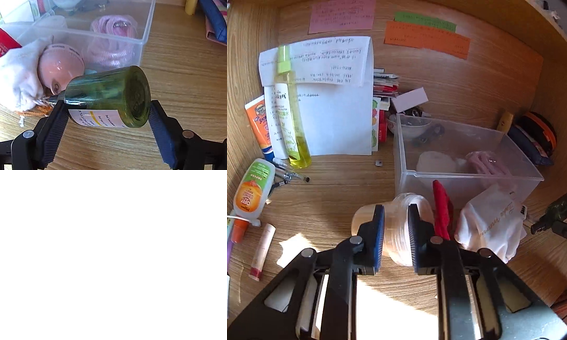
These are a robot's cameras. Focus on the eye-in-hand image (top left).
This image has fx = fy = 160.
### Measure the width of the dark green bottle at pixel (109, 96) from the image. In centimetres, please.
3.8 centimetres

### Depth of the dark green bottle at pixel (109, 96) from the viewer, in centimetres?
9.3 centimetres

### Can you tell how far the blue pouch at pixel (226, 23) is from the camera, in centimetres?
20.9 centimetres

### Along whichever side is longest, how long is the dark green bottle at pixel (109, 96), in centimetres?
5.9 centimetres

